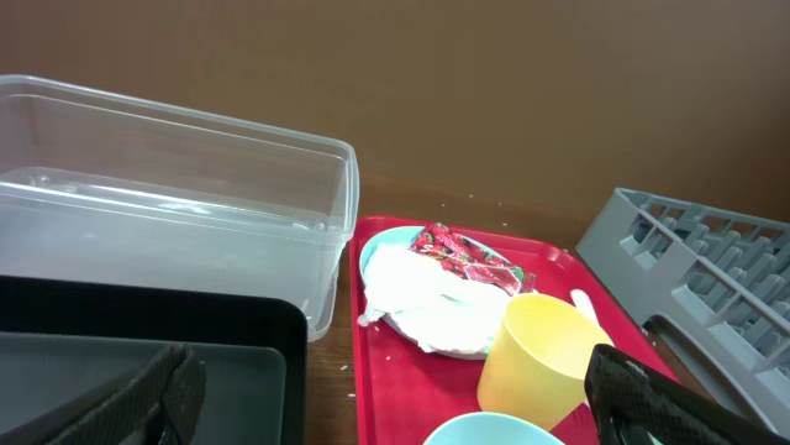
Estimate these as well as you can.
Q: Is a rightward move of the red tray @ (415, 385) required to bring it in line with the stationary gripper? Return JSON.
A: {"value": false}
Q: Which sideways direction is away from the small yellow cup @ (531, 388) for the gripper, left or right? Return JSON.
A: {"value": "left"}
